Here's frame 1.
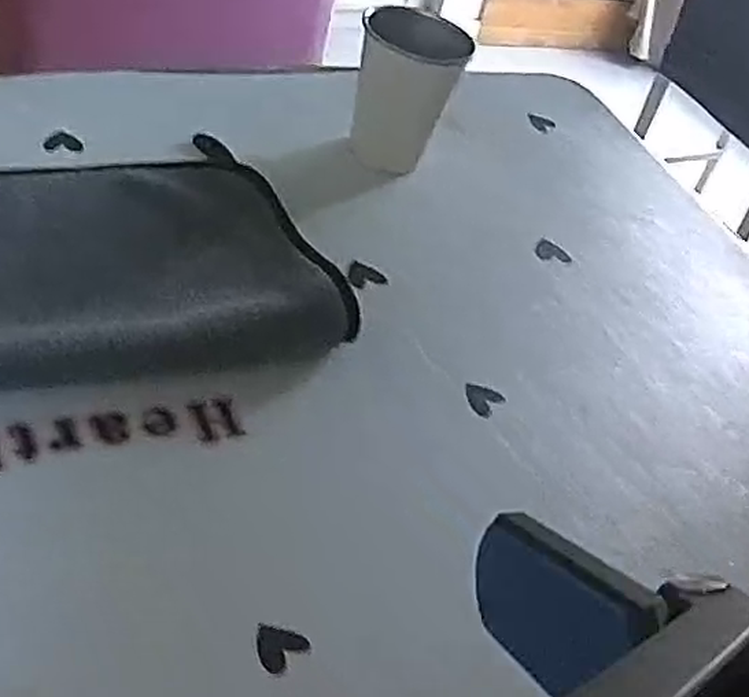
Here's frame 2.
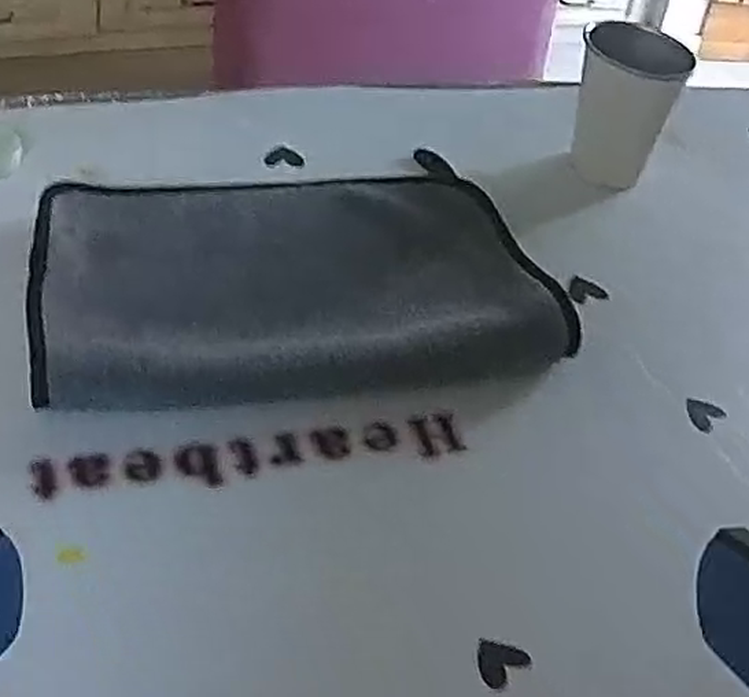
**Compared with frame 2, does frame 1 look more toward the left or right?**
right

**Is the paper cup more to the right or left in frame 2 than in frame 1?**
right

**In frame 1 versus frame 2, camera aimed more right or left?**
right

